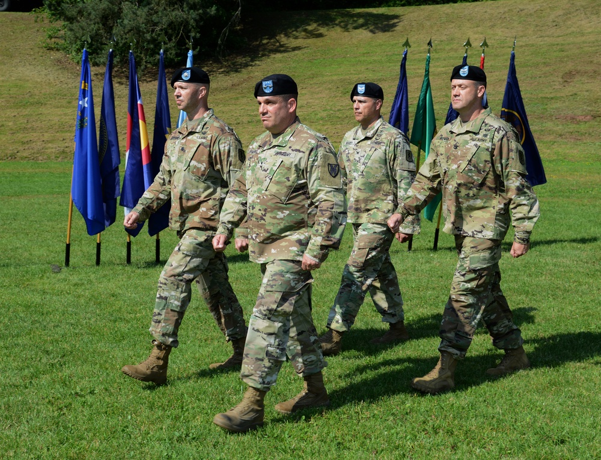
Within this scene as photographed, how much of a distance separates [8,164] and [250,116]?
12229mm

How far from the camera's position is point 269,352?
4.75m

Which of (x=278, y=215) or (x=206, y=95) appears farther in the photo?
(x=206, y=95)

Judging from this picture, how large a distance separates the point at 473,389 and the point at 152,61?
37.8 metres

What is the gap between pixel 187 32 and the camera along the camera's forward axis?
136 feet

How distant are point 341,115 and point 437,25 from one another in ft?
59.8

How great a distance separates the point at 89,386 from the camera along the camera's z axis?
5.56m

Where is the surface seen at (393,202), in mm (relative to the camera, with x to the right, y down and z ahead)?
(947, -277, 6848)

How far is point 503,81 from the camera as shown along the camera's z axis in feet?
115

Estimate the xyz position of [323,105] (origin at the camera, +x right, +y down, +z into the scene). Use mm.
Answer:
(1152, -6377, 34562)

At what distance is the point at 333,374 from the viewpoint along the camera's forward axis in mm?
5910

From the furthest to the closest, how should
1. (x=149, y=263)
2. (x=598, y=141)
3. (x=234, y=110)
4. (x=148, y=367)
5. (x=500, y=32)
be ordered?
(x=500, y=32), (x=234, y=110), (x=598, y=141), (x=149, y=263), (x=148, y=367)

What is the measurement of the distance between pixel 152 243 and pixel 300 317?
27.4ft

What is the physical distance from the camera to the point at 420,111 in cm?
1161

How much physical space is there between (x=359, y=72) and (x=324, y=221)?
36.6 metres

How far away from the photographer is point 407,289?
29.8 ft

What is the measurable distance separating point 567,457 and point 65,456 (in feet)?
10.5

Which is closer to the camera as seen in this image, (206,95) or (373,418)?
(373,418)

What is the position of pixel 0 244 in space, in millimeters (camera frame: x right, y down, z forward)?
(-5405, 266, 12195)

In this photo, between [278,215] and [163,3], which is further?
[163,3]

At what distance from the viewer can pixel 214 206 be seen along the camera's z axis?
19.1 ft

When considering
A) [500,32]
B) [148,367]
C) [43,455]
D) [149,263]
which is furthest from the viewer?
[500,32]

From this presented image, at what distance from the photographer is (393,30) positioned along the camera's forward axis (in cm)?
4759
